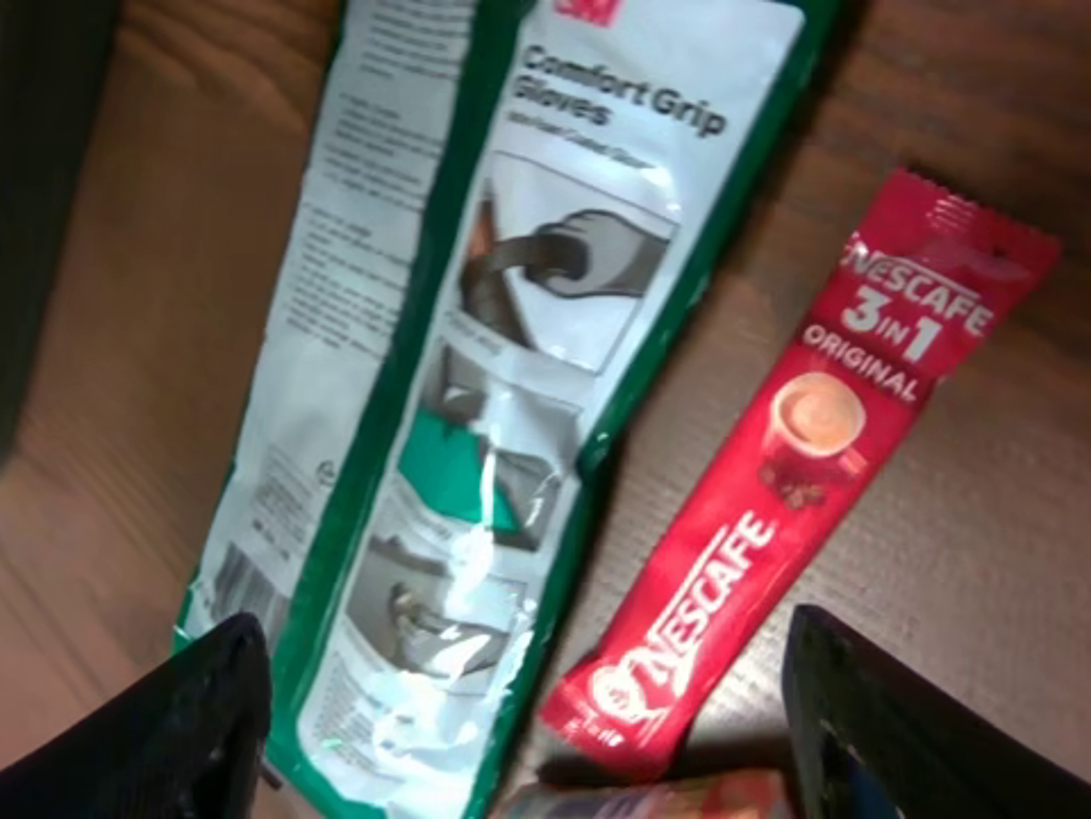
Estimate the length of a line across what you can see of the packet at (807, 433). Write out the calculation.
Real size ≈ 15.2 cm
Endpoints: (571, 741), (982, 207)
Apparent size = √((982 − 571)² + (741 − 207)²) = 674 px
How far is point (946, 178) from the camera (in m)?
0.15
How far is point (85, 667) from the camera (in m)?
0.33
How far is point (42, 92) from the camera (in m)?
0.28
